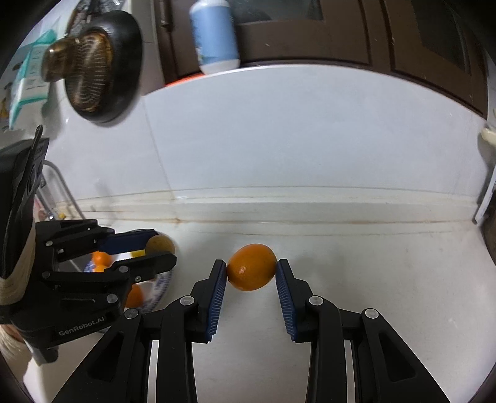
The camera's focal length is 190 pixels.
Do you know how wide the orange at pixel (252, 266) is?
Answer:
Approximately 3.5 centimetres
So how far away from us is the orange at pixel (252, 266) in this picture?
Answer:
Approximately 11.5 centimetres
